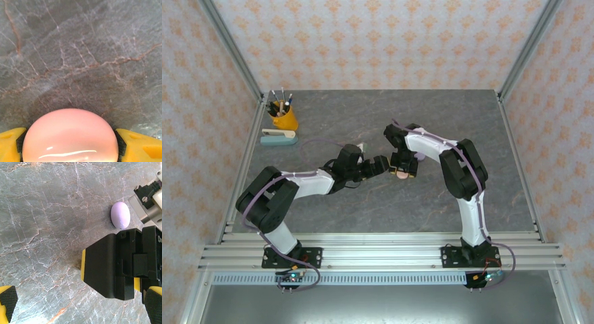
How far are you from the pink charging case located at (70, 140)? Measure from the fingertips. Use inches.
1.0 inches

